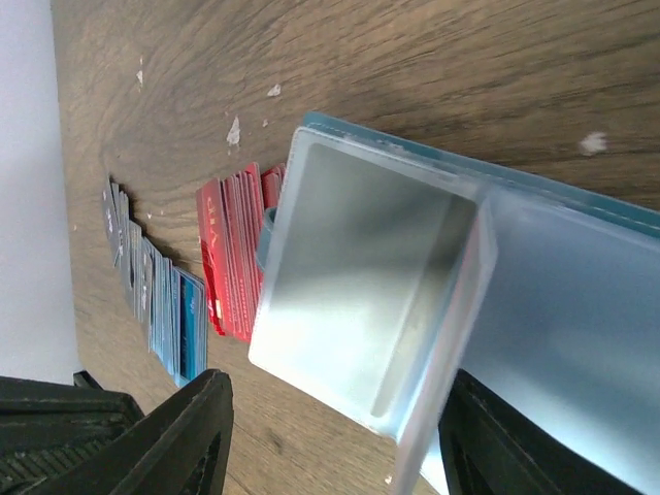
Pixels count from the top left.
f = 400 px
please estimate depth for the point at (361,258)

12.8 cm

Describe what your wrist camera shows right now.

A pale, blue-edged object with a raised translucent wall is between two black gripper fingers, above a brown wood-grain surface with a few pale marks. Beside it are a row of thin red items and a row of thin blue and grey items, both looking like stacked cards. A plain pale area fills the left edge of the view.

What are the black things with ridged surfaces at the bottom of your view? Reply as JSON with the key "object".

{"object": "gripper fingers"}

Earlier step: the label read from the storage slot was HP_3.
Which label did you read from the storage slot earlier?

The label I read from the storage slot was HP_3.

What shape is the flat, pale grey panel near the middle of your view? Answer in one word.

Rectangular

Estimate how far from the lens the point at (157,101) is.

30.5 cm

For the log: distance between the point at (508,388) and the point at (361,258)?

5.6 cm

